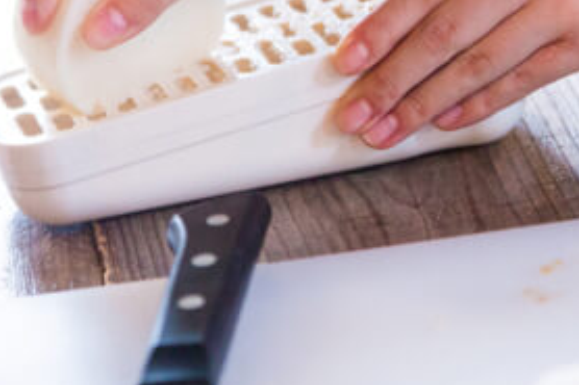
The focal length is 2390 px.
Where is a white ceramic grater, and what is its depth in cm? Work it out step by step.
Pixel: (207, 115)
Edge pixels: (3, 169), (519, 107)
Apparent size = √((519 − 3)² + (169 − 107)²) = 520 px
Real size ≈ 23.5 cm
Depth = focal length × real size / apparent size = 2390 × 23.5 / 520 = 108.0 cm
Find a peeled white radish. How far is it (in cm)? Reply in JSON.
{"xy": [128, 57], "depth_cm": 106.0}
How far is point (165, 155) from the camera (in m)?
1.072
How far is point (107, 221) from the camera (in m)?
1.083
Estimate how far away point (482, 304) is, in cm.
99.6
